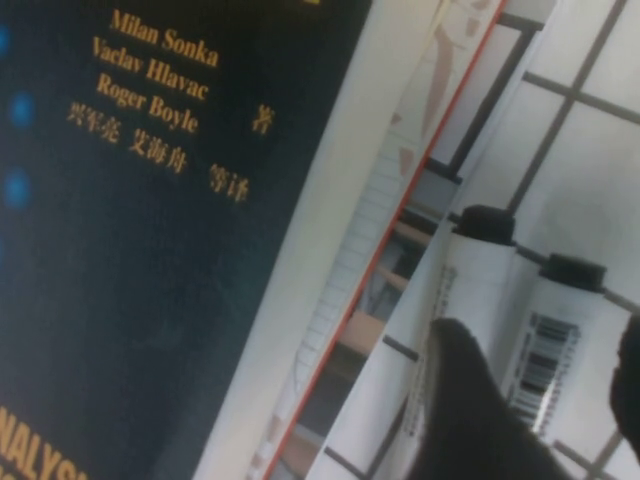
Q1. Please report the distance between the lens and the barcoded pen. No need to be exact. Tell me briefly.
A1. It's 15 centimetres away.

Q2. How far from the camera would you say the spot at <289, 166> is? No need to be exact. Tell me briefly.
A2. 12 centimetres or so.

